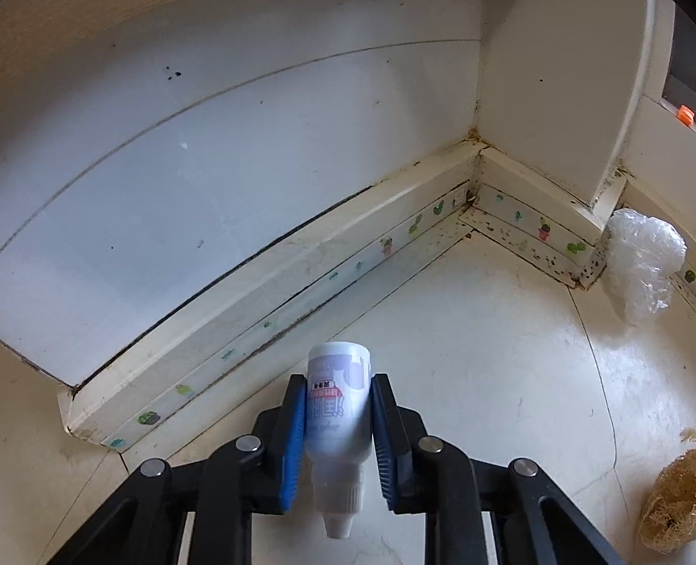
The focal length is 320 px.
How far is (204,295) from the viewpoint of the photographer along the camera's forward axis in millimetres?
103

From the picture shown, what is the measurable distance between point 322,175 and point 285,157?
19 mm

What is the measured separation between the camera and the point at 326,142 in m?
0.106

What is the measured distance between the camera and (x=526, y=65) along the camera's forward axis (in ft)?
0.351

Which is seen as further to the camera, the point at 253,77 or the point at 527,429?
the point at 527,429

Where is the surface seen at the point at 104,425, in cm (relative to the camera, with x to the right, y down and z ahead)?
(-9.7, 5.5, 8.8)

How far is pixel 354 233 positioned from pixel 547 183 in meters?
0.102

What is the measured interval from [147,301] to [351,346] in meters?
0.074

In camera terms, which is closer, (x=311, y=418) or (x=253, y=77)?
(x=253, y=77)

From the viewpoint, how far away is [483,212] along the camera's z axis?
160 mm

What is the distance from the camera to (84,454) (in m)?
0.088

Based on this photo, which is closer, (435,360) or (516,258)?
(435,360)

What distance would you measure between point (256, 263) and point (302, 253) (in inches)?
0.68

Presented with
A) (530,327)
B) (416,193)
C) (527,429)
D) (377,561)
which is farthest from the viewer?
(416,193)

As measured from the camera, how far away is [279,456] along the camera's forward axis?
0.230ft

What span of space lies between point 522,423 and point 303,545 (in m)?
0.088

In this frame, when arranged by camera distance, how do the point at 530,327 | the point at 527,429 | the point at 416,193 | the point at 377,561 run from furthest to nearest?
the point at 416,193, the point at 530,327, the point at 527,429, the point at 377,561

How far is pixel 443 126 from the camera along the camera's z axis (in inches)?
5.49

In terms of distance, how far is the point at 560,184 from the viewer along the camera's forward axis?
0.127 m

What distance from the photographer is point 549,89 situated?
0.348 feet

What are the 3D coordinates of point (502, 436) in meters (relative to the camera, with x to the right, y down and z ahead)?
(0.056, 0.053, 0.093)

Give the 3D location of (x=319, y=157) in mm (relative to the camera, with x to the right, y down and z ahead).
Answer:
(-10, -45, 108)

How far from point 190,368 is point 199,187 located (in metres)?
0.067
